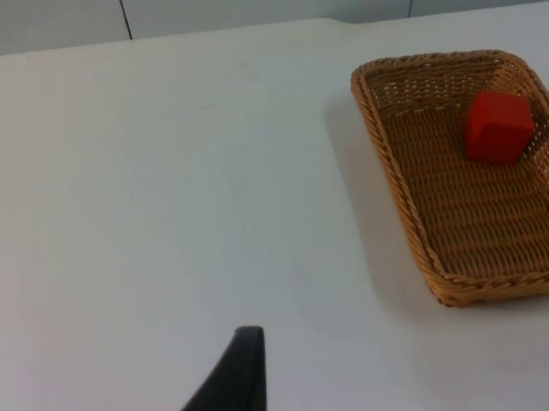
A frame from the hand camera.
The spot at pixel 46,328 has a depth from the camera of 0.462 metres.
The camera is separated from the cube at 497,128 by 0.518 metres.
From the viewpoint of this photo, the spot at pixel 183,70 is 0.711 metres away.
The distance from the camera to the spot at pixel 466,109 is 0.616 metres.
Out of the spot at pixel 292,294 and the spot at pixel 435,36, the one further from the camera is the spot at pixel 435,36.
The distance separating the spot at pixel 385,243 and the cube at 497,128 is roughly 0.159 metres.
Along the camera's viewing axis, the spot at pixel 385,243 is 0.503 metres out.
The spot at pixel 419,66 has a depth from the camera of 0.588 metres.
